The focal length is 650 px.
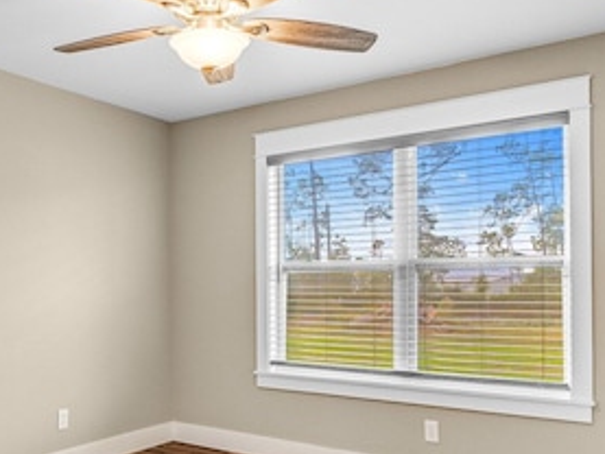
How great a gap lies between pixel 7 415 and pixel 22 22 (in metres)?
2.16

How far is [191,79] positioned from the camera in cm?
393

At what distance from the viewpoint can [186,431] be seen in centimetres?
467

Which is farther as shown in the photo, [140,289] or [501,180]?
[140,289]

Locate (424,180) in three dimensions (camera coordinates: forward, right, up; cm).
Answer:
(402, 70, 26)

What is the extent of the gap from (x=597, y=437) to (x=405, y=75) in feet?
7.37

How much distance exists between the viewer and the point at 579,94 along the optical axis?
11.7ft

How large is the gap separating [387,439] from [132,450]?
180 centimetres

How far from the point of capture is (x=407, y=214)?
4.06 meters

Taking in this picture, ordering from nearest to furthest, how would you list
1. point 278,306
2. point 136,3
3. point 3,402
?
point 136,3 < point 3,402 < point 278,306

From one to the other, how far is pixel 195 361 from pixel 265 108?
1.89 metres

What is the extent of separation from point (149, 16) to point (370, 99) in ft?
5.25

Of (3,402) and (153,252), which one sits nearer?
(3,402)

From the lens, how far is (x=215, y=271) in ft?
15.3

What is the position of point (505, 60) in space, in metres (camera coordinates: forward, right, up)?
(3.79, 1.06, 0.88)

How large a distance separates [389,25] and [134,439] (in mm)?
3136

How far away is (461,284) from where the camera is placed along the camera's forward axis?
152 inches

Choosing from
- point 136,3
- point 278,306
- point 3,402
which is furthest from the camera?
point 278,306

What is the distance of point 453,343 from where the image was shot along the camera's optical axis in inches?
152

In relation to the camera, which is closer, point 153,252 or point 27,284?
point 27,284

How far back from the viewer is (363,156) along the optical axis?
425 cm

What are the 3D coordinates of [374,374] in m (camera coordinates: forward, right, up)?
(4.09, 0.43, -0.94)

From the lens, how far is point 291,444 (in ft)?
13.8
